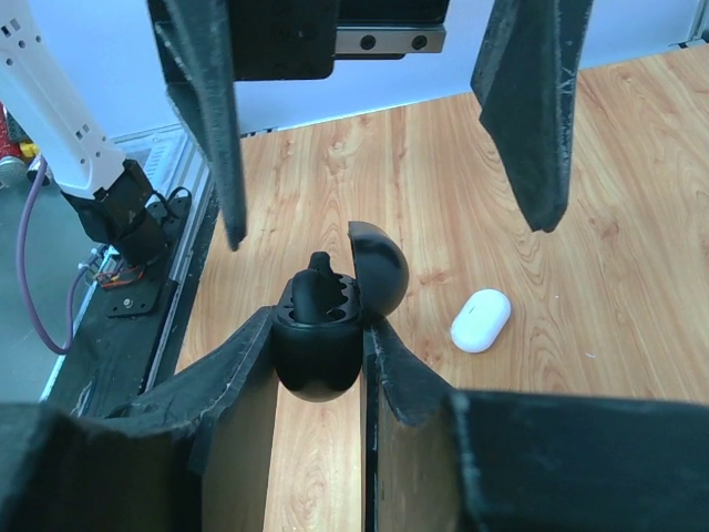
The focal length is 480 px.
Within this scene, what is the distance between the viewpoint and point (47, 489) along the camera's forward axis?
35 mm

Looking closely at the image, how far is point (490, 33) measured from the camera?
164 millimetres

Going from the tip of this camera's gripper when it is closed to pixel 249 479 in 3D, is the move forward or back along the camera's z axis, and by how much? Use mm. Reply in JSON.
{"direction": "back", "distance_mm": 54}

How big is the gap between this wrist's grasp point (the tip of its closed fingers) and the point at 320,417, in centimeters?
31.4

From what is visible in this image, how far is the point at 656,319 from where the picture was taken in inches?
16.65

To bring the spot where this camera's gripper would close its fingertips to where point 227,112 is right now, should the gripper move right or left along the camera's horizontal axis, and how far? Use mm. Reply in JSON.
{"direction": "left", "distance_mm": 18}

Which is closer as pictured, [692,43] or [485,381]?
[485,381]

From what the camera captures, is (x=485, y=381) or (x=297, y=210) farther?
(x=297, y=210)

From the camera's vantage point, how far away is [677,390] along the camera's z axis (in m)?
0.384

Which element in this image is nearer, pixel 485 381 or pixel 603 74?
pixel 485 381

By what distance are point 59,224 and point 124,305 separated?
26.1 cm

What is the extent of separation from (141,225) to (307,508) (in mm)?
384

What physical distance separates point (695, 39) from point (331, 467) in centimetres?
75.6

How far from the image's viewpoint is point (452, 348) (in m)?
0.451

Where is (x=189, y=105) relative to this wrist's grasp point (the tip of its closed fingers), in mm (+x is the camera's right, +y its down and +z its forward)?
(-42, -70, 5)

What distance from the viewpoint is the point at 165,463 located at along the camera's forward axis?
5.1 cm

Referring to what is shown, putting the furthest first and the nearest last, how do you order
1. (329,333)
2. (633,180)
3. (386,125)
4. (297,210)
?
(386,125) > (297,210) > (633,180) > (329,333)

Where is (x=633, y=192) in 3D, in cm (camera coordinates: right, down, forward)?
(29.4, -7.8, 51.2)

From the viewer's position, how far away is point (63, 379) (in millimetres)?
532

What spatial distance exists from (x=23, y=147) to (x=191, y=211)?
17.39 inches

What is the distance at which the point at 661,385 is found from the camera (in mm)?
390

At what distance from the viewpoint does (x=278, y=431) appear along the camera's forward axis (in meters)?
0.439

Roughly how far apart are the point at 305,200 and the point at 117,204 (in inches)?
8.99

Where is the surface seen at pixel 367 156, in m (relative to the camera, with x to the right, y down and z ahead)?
(0.017, -0.150, 0.656)

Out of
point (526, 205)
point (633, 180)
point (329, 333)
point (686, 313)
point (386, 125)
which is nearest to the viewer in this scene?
point (329, 333)

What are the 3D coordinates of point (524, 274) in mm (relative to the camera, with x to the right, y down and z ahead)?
(169, 8, 482)

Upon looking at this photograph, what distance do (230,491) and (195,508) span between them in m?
0.015
